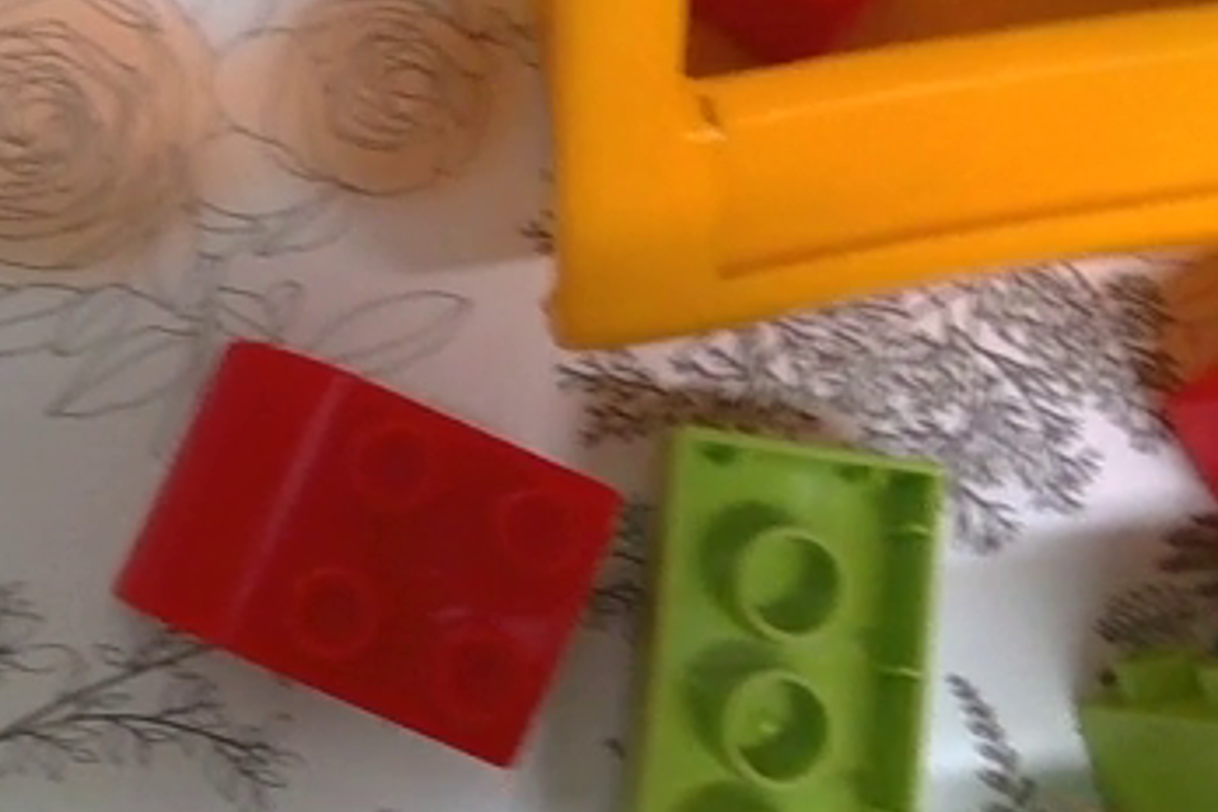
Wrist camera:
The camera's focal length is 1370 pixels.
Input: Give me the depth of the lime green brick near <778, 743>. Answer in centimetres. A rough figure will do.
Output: 15 centimetres
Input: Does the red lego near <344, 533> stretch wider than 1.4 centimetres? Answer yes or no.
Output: yes
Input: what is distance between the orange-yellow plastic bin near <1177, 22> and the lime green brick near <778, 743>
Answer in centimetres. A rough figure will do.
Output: 9 centimetres
